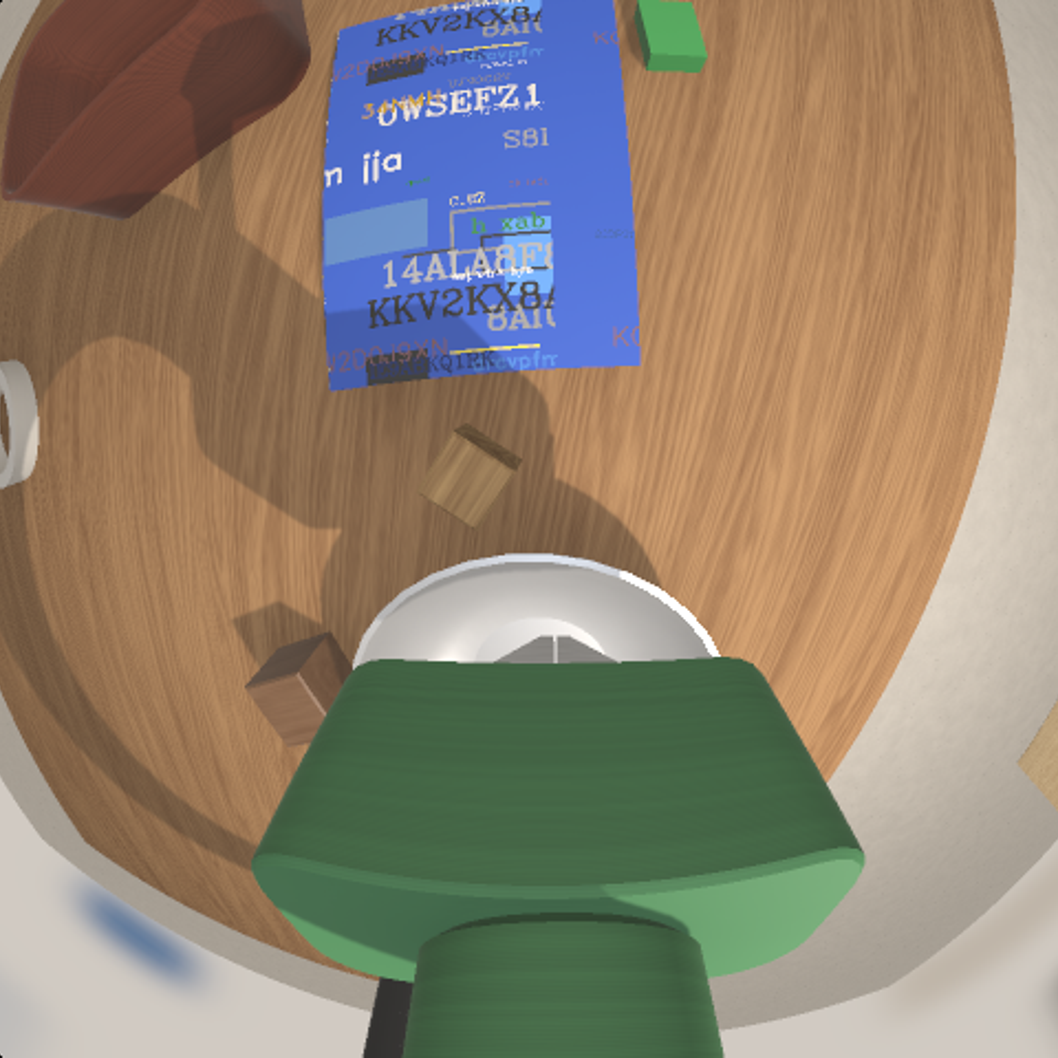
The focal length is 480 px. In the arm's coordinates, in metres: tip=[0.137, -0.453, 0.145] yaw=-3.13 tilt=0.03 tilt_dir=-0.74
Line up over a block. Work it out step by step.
Block: at (300, 686)
Going straight down, the gripper lands at: (556, 584)
Gap right in the image ≈ -0.127 m
Gap up in the image ≈ -0.046 m
Image right, in the arm's axes = (cos(yaw), sin(yaw)) = (cos(-3.13), sin(-3.13)) = (-1.000, -0.012)
Image up, in the arm's axes = (-sin(yaw), cos(yaw)) = (0.012, -1.000)
Move = gap right × image right + gap up × image up = -0.127 × (-1.000, -0.012) + (-0.046) × (0.012, -1.000) = (0.126, 0.048) m
Target = tip + move = (0.137, -0.453) + (0.126, 0.048) = (0.263, -0.405) m
Distance to move = √(0.126² + 0.048²) = 0.135 m
Lined up already (within 0.02 m)? 0.135 ≥ 0.02, so no
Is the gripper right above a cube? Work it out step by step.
Cube: at (468, 474)
Going straight down, the gripper lands at: (556, 584)
Gap right in the image ≈ -0.034 m
Gap up in the image ≈ 0.055 m
Image right, in the arm's axes = (cos(yaw), sin(yaw)) = (cos(-3.13), sin(-3.13)) = (-1.000, -0.012)
Image up, in the arm's axes = (-sin(yaw), cos(yaw)) = (0.012, -1.000)
Move = gap right × image right + gap up × image up = -0.034 × (-1.000, -0.012) + 0.055 × (0.012, -1.000) = (0.035, -0.055) m
Target = tip + move = (0.137, -0.453) + (0.035, -0.055) = (0.172, -0.508) m
Distance to move = √(0.035² + (-0.055)²) = 0.065 m
Lined up (within 0.02 m)? 0.065 ≥ 0.02, so no
